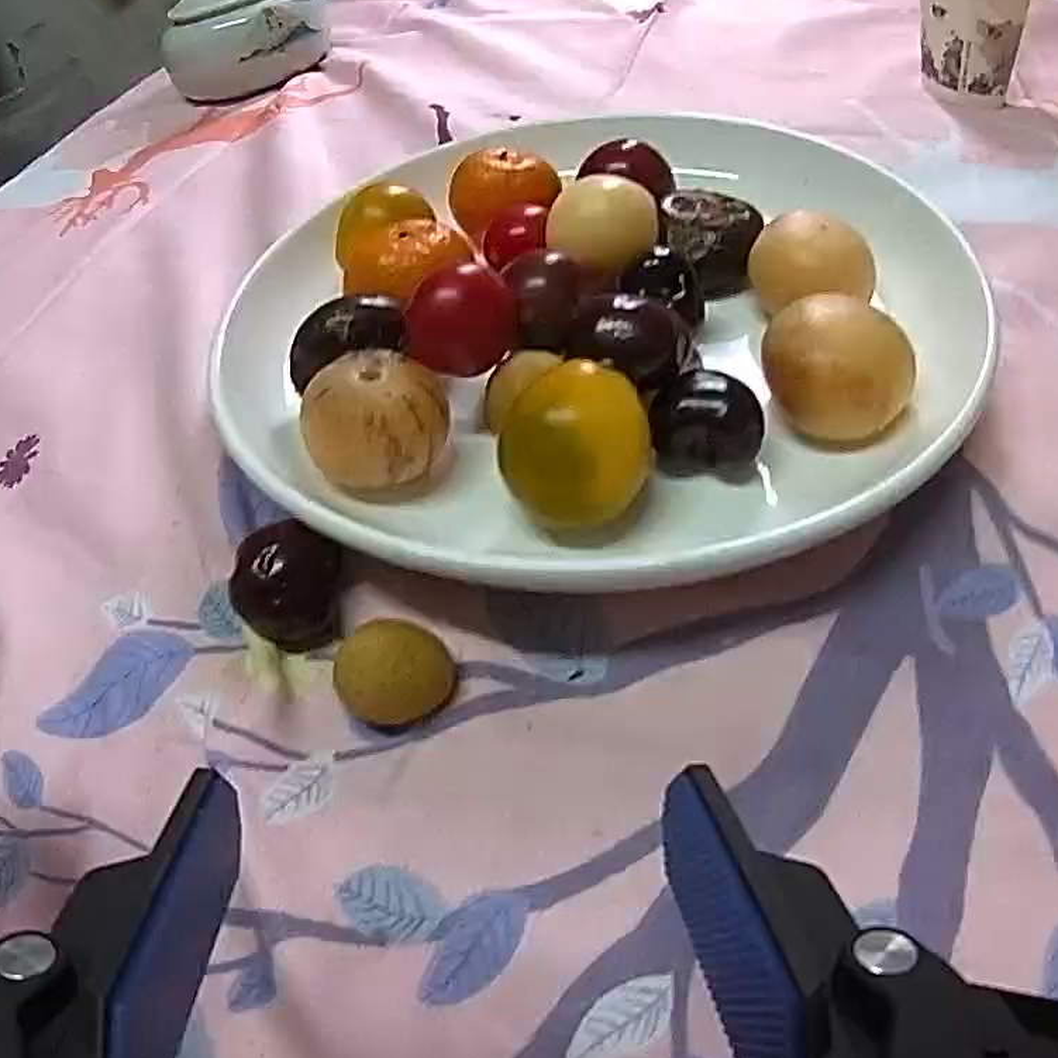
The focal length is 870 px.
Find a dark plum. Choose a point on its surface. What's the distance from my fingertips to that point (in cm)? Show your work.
Where the fingertips would meet: pixel (464, 805), depth ≈ 12.9 cm
Dark plum: pixel (283, 582), depth ≈ 22.0 cm
Ahead = object depth - fingertip depth = 22.0 - 12.9 = 9.1 cm
Right of the fingertips ≈ -4.6 cm
Down from the fingertips ≈ -3.2 cm
Total distance = √(ahead² + right² + down²) = √(9.1² + (-4.6)² + (-3.2)²) = 10.7 cm
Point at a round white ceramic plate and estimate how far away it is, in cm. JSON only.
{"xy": [785, 162], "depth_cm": 30.3}
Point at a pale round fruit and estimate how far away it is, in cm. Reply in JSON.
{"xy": [838, 359], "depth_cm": 21.2}
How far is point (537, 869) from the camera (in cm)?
17.8
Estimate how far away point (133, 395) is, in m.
0.329
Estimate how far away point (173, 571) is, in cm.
25.9
